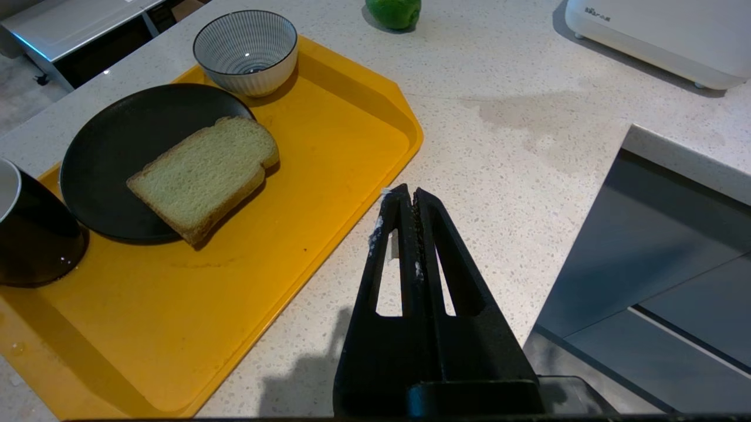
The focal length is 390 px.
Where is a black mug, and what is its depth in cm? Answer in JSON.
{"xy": [43, 239], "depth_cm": 31.9}
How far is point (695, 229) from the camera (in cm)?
53.5
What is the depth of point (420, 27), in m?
0.549
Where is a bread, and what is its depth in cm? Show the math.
Position in the image: (194, 183)
Edges: (159, 215), (256, 122)
Size in the image = √((256 - 159)² + (215 - 122)²) = 134 px
True size ≈ 13.2 cm
Distance = focal length × true size / size in the image = 390 × 13.2 / 134 = 38.4 cm
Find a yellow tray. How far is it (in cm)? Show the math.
Position in the image: (129, 337)
Edges: (41, 397), (402, 96)
Size in the image = √((402 - 41)² + (397 - 96)²) = 470 px
True size ≈ 42.0 cm
Distance = focal length × true size / size in the image = 390 × 42.0 / 470 = 34.9 cm
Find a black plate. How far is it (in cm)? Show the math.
Position in the image: (149, 121)
Edges: (98, 232), (192, 84)
Size in the image = √((192 - 98)² + (232 - 84)²) = 175 px
True size ≈ 19.3 cm
Distance = focal length × true size / size in the image = 390 × 19.3 / 175 = 43.0 cm
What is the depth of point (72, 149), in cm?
40.3
